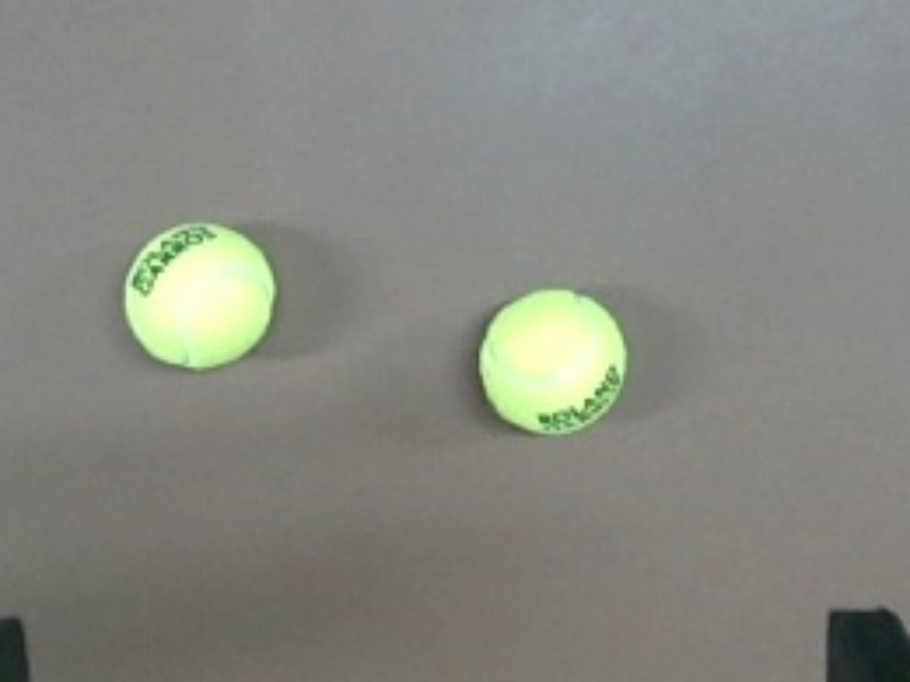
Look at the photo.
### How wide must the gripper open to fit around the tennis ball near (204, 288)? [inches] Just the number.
2.6

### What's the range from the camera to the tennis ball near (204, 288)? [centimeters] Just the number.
60.8

